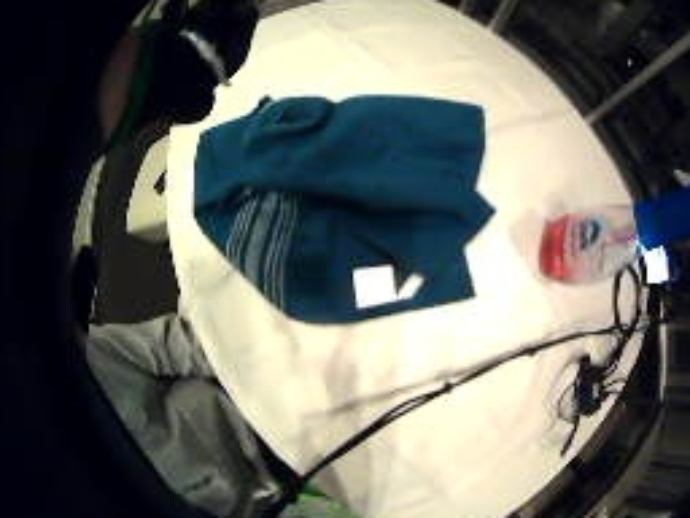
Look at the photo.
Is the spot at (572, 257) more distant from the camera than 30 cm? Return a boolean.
false
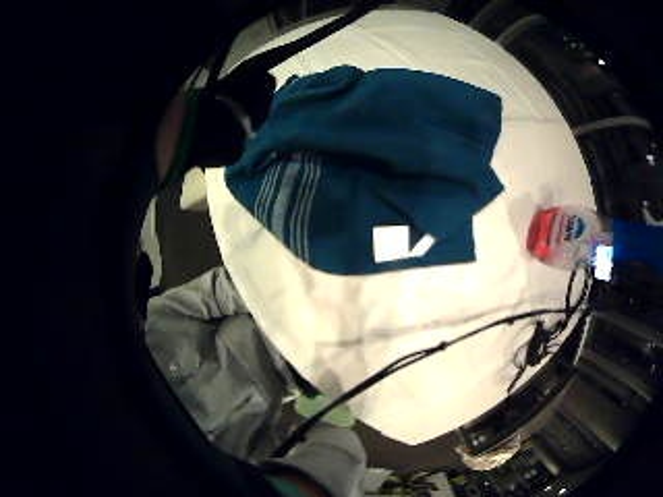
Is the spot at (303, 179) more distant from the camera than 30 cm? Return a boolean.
false
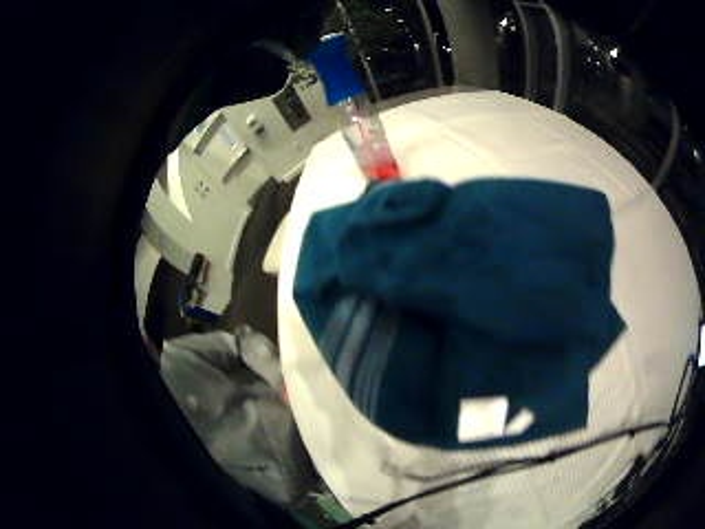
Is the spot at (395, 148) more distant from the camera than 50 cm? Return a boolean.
false
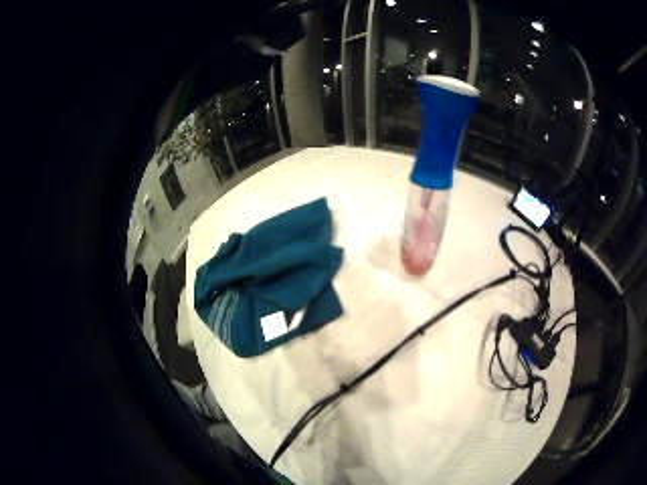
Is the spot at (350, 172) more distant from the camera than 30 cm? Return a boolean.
true
